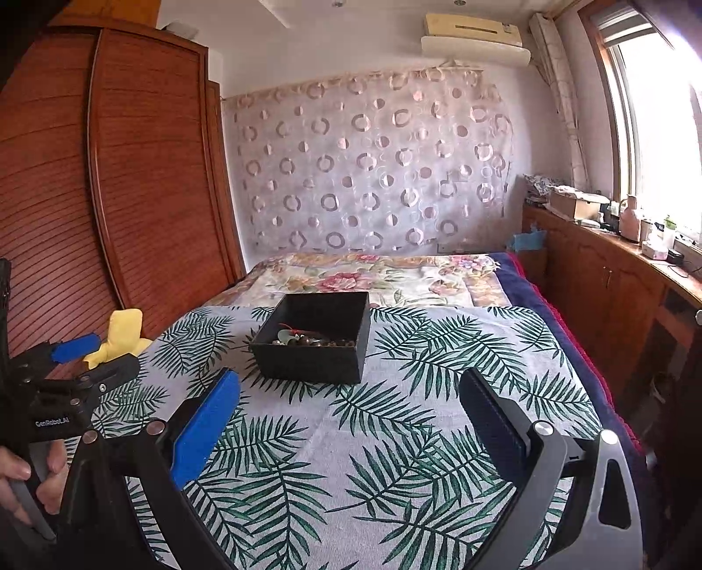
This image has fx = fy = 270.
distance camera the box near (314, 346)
roughly 11.1 in

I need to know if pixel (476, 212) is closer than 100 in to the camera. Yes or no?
yes

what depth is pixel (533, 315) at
roughly 14.4 in

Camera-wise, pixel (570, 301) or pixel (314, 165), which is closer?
pixel (570, 301)

